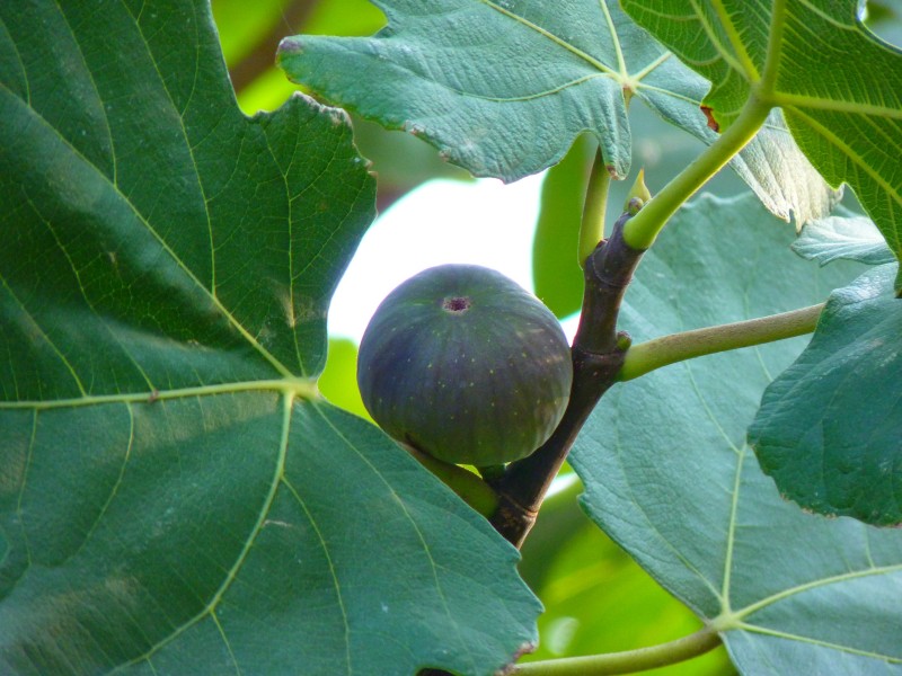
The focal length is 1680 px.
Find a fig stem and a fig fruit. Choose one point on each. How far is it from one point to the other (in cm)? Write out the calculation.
Fig stem: at (585, 387), depth ≈ 38.0 cm
Fig fruit: at (466, 366), depth ≈ 36.3 cm
Gap across the image ≈ 2.8 cm
Depth gap = 38.0 − 36.3 = 1.7 cm
Distance = √(gap across the image² + depth gap²) = √(2.8² + 1.7²) = 3.3 cm
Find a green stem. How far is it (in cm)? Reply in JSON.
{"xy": [717, 339], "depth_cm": 37.0}
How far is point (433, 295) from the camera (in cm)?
38.2
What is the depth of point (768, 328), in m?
0.37
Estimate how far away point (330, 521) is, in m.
0.36
